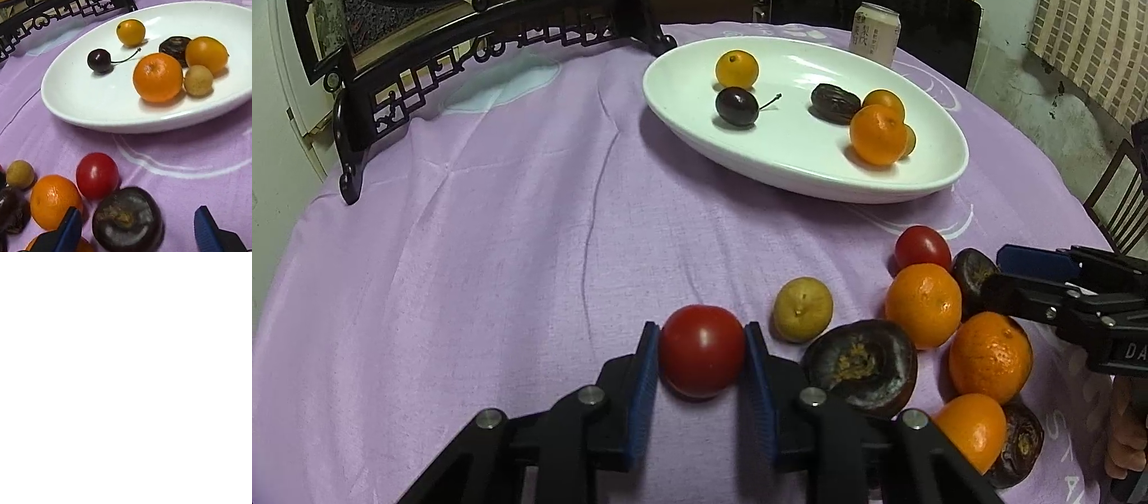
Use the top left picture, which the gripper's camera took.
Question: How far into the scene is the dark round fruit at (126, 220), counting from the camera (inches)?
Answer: 4.9 in, roughly.

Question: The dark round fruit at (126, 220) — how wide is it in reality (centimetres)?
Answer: roughly 3.9 cm

